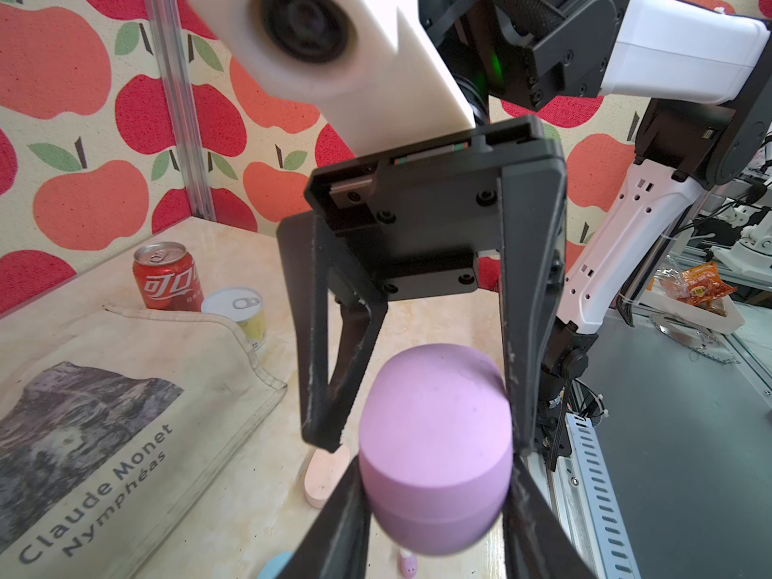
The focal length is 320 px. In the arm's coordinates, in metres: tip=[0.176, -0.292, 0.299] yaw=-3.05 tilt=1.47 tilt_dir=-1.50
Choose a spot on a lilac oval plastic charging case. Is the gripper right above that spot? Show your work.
Lilac oval plastic charging case: at (436, 419)
Where the gripper would land: (435, 466)
Offset right in the picture ≈ -0.003 m
Offset up in the picture ≈ 0.001 m
Picture right, in the arm's axes = (cos(yaw), sin(yaw)) = (cos(-3.05), sin(-3.05)) = (-0.996, -0.091)
Picture up, in the arm's axes = (-sin(yaw), cos(yaw)) = (0.091, -0.996)
Move = offset right * picture right + offset up * picture up = -0.003 * (-0.996, -0.091) + 0.001 * (0.091, -0.996) = (0.003, -0.001) m
New position = tip + move = (0.176, -0.292) + (0.003, -0.001) = (0.179, -0.293) m
Length of the move = sqrt(0.003^2 + (-0.001)^2) = 0.003 m
Lined up (within 0.02 m)? 0.003 < 0.02, so yes
